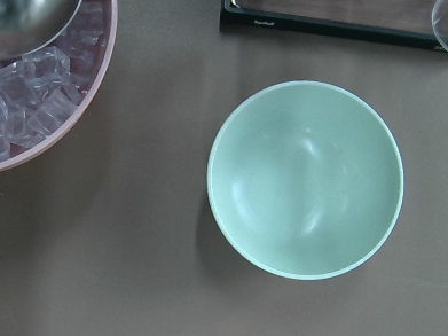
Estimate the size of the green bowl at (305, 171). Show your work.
Real size ≈ 13.4 cm
Opposite edges: (305, 81), (305, 279)
Size in the image = 279 − 81 = 198 px
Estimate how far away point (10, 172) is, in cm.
39.8
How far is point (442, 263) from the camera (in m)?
0.416
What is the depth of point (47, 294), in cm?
39.5
